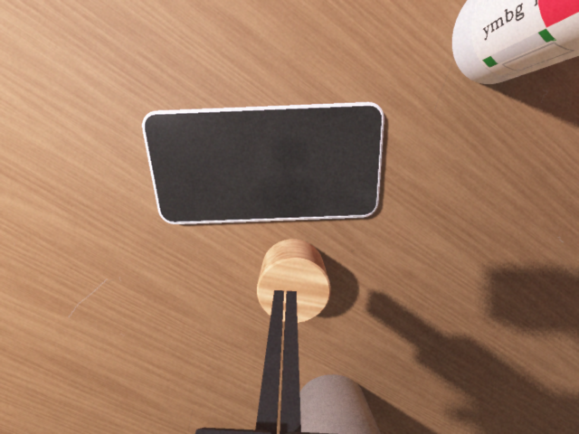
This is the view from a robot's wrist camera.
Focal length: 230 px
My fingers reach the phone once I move 0.01 m left, 0.06 m up and 0.07 m forward.
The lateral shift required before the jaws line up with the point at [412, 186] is 0.09 m right.
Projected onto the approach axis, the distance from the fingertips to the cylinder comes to 0.04 m.
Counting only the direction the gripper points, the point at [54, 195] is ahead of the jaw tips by 0.07 m.
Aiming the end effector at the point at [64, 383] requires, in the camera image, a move down.
